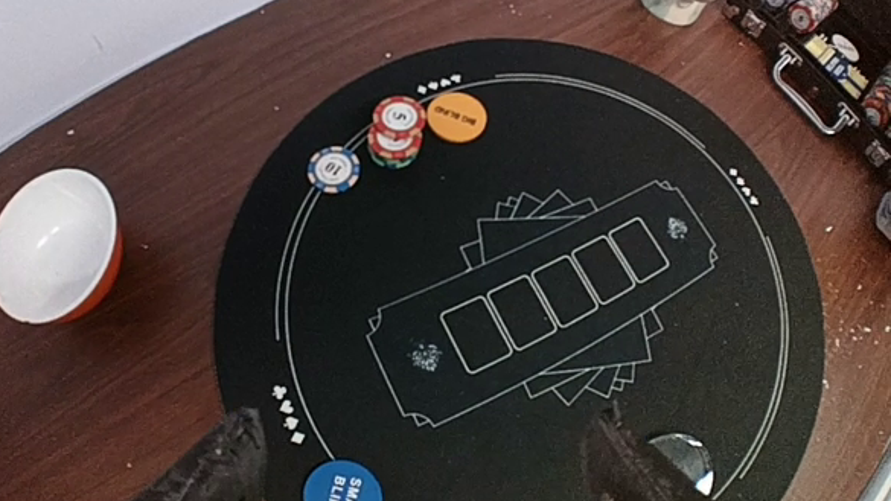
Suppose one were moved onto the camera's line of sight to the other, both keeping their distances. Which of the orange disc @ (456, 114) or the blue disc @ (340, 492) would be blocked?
the orange disc

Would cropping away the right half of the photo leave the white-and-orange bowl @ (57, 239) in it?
yes

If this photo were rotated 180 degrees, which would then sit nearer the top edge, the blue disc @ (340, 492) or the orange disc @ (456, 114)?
the blue disc

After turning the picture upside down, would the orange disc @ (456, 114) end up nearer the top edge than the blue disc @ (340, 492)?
no

